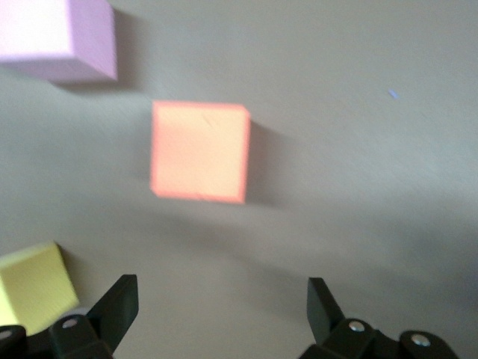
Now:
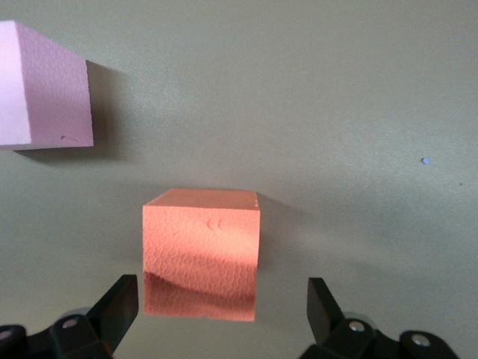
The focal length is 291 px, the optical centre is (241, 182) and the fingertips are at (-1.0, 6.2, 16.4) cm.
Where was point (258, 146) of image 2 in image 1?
[253, 79]
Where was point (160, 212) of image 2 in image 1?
[169, 110]
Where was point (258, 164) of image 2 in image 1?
[252, 93]
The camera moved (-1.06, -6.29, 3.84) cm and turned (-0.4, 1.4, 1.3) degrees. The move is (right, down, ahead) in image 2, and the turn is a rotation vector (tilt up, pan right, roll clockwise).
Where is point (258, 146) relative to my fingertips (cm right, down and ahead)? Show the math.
In image 1: (253, 79)
Lens distortion: small
Corrected for the turn = (253, 79) rotated by (0.4, -1.4, -1.3) degrees = (244, 77)
Shift in y = 77 - 146 = -69 px
Pixels from centre = 77 - 182 = -105 px
Depth = (focal length * move down - pixels from centre * move ahead) / shift = (291 * (-6.29) - (-105) * 3.84) / (-69) = (-1830.39 - (-403.2)) / (-69) = -1427.19 / (-69) = 20.7 cm
Right of the camera = (x - centre x) * depth / focal length = (258 - 241) * 20.7 / 291 = 1.2 cm
Down from the camera = (y - centre y) * depth / focal length = (146 - 182) * 20.7 / 291 = -2.6 cm
From the fingertips = (right, down, depth) - fingertips = (1.2, -2.6, 20.7) - (-1.0, 6.2, 16.4) = (2.2, -8.8, 4.3) cm
If I closed now, would that point be between the fingertips? no
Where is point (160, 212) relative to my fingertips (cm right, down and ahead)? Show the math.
In image 1: (169, 110)
Lens distortion: small
Corrected for the turn = (169, 110) rotated by (0.4, -1.4, -1.3) degrees = (160, 109)
Shift in y = 109 - 212 = -103 px
Pixels from centre = 109 - 182 = -73 px
Depth = (focal length * move down - pixels from centre * move ahead) / shift = (291 * (-6.29) - (-73) * 3.84) / (-103) = (-1830.39 - (-280.32)) / (-103) = -1550.07 / (-103) = 15.0 cm
Right of the camera = (x - centre x) * depth / focal length = (160 - 241) * 15.0 / 291 = -4.2 cm
Down from the camera = (y - centre y) * depth / focal length = (212 - 182) * 15.0 / 291 = 1.5 cm
From the fingertips = (right, down, depth) - fingertips = (-4.2, 1.5, 15.0) - (-1.0, 6.2, 16.4) = (-3.2, -4.7, -1.4) cm
If I closed now, would that point be between the fingertips? no
